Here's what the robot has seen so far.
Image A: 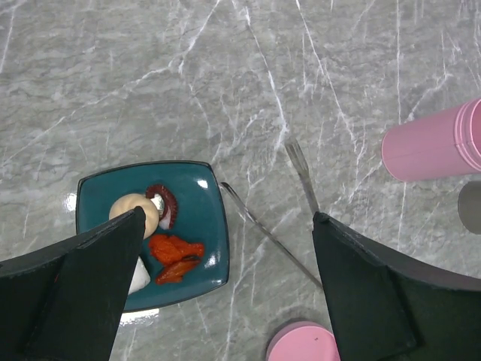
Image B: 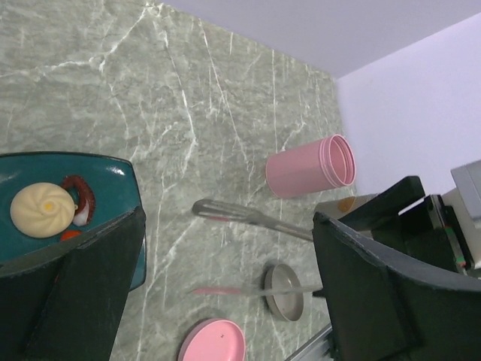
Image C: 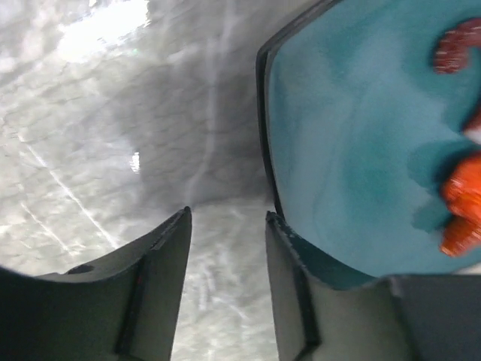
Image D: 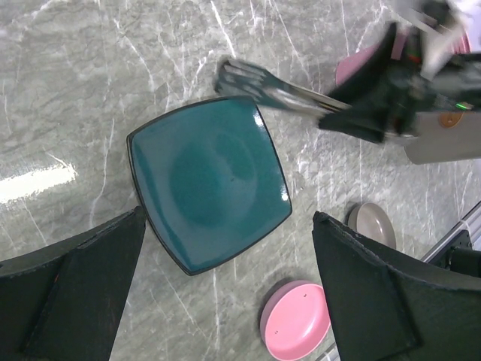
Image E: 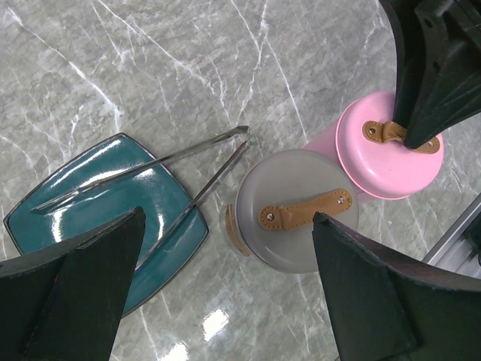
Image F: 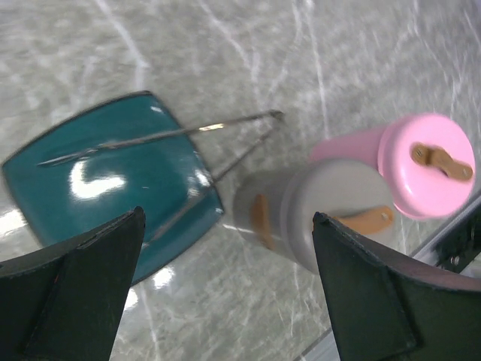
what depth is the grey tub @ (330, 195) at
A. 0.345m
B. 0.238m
B. 0.238m
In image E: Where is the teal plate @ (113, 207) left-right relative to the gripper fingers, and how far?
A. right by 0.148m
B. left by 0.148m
B. left by 0.148m
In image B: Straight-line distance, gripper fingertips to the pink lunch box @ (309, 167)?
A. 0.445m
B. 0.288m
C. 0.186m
A. 0.445m
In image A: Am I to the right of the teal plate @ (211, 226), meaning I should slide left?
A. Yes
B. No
A. Yes
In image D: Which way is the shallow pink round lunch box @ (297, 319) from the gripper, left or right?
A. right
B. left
A. right
